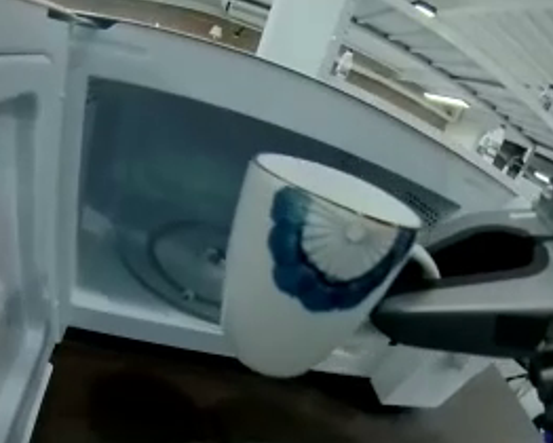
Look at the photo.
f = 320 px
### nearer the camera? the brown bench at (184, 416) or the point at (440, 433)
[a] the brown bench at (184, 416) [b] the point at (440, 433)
[a]

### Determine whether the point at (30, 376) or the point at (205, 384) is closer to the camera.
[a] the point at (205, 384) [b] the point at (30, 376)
[b]

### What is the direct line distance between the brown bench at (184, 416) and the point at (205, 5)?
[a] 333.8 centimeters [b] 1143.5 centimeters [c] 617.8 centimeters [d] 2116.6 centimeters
[c]

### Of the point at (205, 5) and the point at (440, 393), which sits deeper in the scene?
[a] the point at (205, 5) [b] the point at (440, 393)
[a]

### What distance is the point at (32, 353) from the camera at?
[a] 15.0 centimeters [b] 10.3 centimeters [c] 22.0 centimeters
[a]

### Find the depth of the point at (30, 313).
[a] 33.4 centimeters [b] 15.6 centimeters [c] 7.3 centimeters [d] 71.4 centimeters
[b]

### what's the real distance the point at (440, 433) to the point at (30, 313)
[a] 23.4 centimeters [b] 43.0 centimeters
[b]

